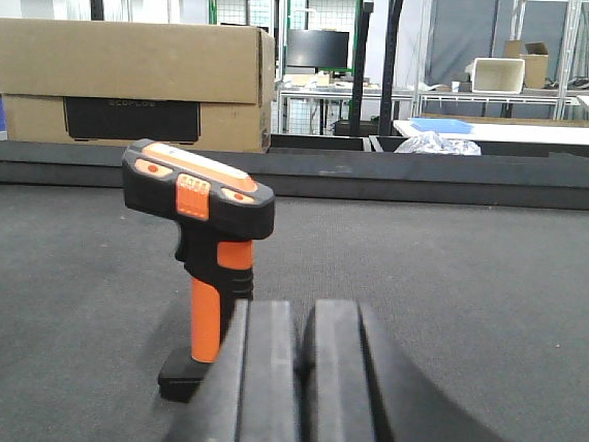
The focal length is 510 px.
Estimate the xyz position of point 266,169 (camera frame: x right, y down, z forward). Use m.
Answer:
(-0.050, -0.093, 0.926)

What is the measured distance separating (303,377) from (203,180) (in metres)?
0.271

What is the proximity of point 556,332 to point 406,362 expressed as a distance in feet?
1.579

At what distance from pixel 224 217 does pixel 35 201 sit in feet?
2.126

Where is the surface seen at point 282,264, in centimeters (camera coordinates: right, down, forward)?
(-1.4, 5.5, 64.1)

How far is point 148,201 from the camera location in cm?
34.4

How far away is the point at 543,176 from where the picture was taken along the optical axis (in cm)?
89.9

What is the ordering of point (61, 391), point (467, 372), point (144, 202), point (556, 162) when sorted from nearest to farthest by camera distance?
point (144, 202) → point (61, 391) → point (467, 372) → point (556, 162)

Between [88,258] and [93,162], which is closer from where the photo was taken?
[88,258]

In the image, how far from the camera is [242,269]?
367 millimetres

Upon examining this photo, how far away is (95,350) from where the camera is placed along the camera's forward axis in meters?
0.452

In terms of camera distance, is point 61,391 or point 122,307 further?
point 122,307

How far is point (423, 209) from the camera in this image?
2.910 ft

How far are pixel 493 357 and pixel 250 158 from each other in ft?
1.895

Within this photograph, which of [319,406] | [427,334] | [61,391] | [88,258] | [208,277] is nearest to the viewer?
[319,406]

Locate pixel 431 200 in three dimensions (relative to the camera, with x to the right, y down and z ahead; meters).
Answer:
(0.249, -0.037, 0.926)

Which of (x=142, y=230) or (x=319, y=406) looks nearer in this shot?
(x=319, y=406)

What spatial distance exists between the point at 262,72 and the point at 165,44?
0.578 feet

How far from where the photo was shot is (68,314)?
20.10 inches

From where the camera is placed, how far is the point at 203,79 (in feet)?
3.003

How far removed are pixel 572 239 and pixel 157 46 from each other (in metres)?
0.747

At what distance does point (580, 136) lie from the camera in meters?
2.150

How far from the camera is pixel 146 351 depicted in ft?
1.483
